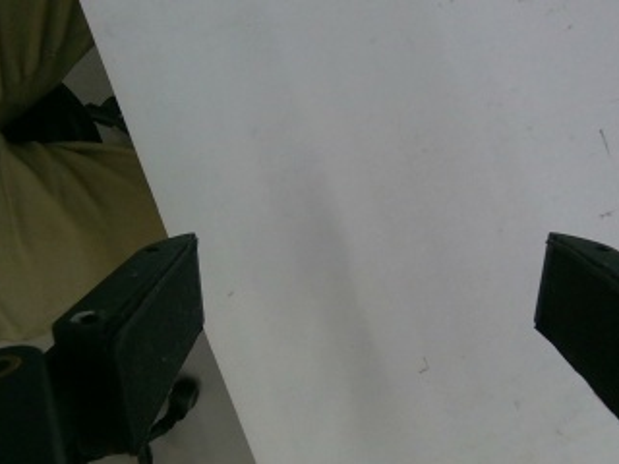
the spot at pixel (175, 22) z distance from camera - 0.227 m
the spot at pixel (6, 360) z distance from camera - 0.066 m
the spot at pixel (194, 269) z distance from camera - 0.096 m
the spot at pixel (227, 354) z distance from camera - 0.222 m
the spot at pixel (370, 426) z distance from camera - 0.218 m
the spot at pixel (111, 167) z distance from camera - 0.370 m
